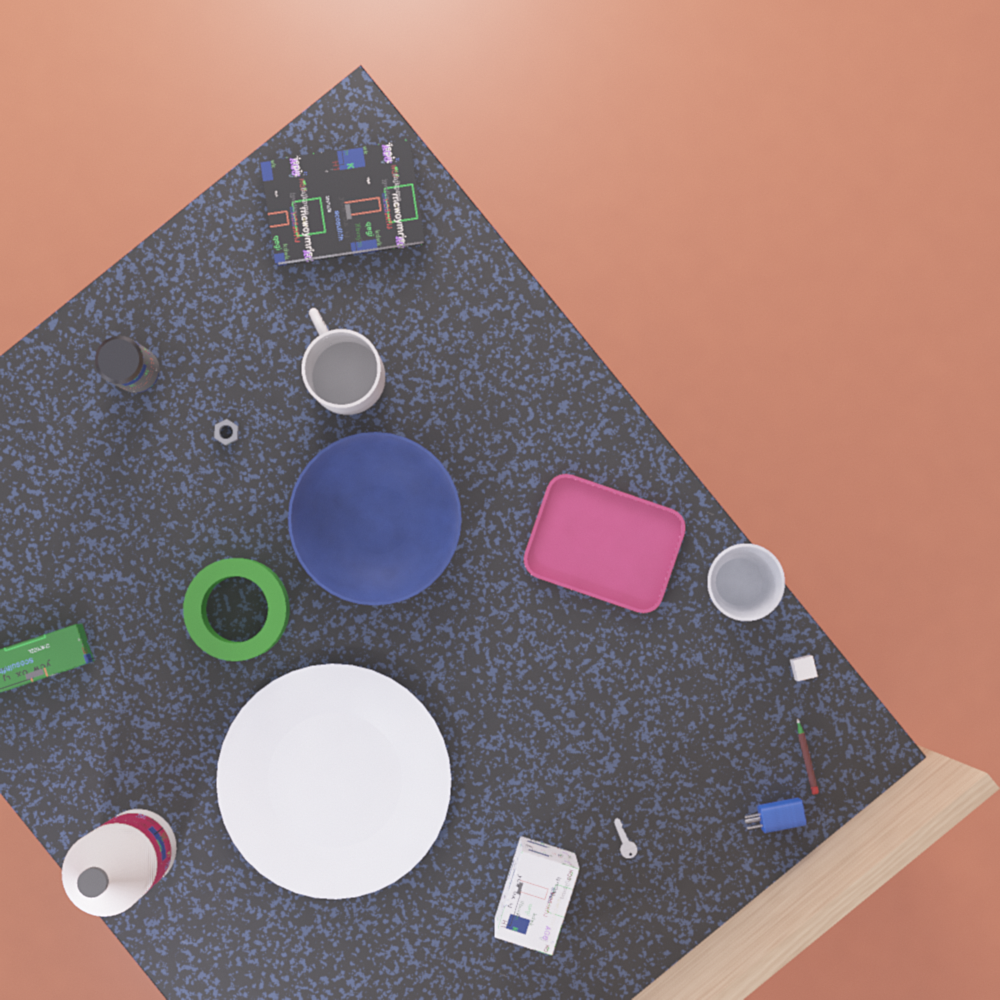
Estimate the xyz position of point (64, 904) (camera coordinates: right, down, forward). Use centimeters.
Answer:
(-61.0, 56.7, 333.5)

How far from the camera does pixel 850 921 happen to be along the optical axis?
333.6 cm

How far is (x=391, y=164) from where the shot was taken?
271.5cm

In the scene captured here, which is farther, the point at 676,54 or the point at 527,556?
the point at 676,54

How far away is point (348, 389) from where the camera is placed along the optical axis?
107.45 inches

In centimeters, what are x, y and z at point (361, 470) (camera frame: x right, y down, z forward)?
(-15.8, -3.4, 272.0)

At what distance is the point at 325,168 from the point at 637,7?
32.82 inches

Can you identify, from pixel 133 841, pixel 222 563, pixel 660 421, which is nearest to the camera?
pixel 133 841

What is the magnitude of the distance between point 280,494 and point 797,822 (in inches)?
27.37

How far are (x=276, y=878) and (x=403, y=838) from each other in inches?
5.92

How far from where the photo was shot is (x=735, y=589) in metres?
2.723

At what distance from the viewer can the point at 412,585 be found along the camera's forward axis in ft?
8.818

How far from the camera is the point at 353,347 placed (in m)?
2.731

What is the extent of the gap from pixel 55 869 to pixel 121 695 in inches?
27.86

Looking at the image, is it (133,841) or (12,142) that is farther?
(12,142)

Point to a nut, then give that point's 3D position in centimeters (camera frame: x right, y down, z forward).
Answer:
(232, 437), at (-30.5, -7.1, 271.8)

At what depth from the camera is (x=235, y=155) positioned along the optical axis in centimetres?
336.8

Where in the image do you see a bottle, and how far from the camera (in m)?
(118, 862), 2.450 m

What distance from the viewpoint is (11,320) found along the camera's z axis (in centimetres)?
336.1
